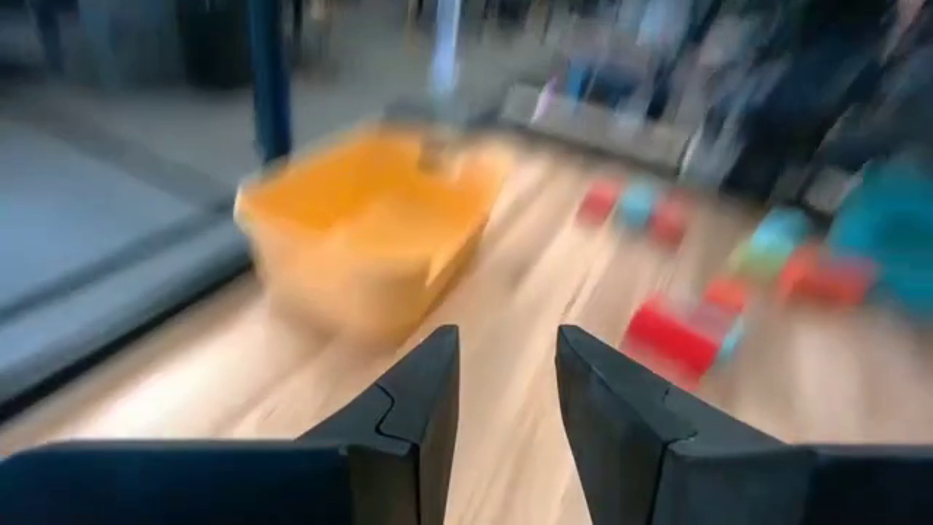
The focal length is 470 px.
Input: What side-to-side motion aligns the claw with the yellow bin seen at (365, 223) in inches?
Output: Approximately 4.3 inches to the left.
Input: Robot self-check: advance 32 inches in gripper direction; still short of the yellow bin seen at (365, 223)? True or false?
Output: False
